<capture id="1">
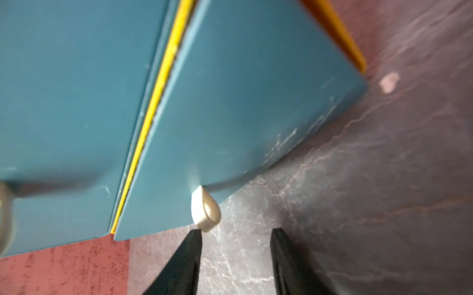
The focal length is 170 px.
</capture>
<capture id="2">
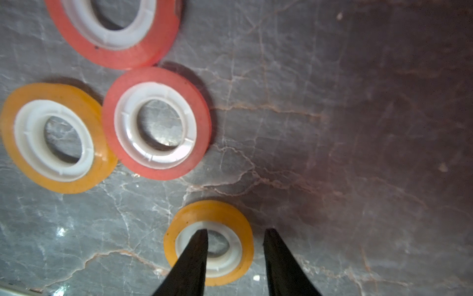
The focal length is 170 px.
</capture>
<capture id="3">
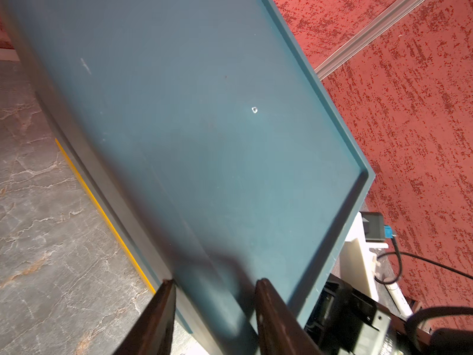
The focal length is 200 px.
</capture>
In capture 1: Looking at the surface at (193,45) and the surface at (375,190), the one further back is the surface at (375,190).
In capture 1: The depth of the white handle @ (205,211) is 8.4 cm.
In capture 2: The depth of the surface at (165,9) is 6.8 cm.
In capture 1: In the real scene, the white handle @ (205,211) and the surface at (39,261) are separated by 67.8 cm, point to point.
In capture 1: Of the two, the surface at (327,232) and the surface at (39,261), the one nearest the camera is the surface at (327,232).
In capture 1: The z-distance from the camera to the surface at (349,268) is 7.2 cm.
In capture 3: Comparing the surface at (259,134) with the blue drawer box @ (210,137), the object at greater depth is the surface at (259,134).
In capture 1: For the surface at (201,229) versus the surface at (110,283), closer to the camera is the surface at (201,229).
